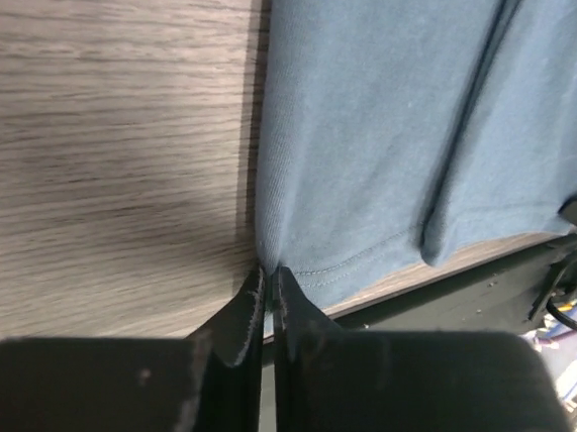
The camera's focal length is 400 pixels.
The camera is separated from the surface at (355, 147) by 5.4 inches.
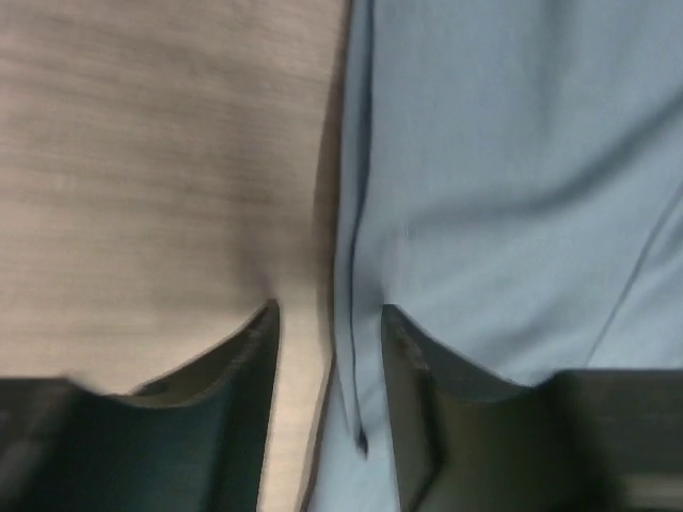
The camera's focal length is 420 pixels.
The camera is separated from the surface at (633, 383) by 1.4 inches.
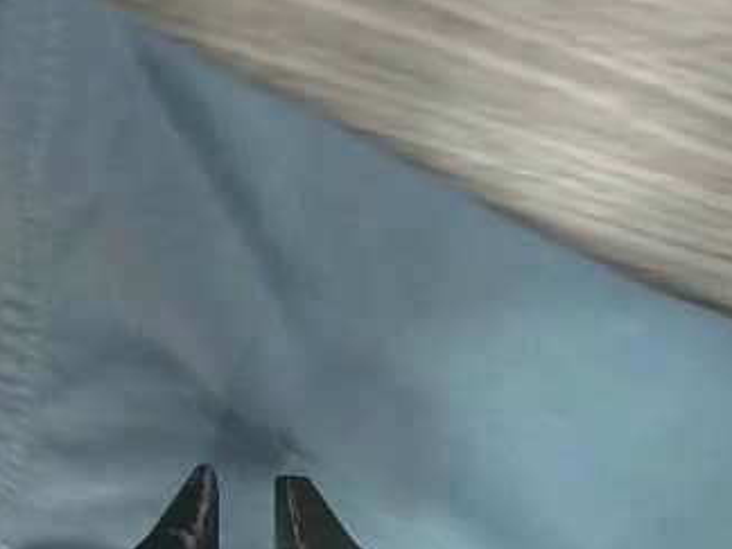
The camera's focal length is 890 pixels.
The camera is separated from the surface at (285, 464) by 6.4 inches.
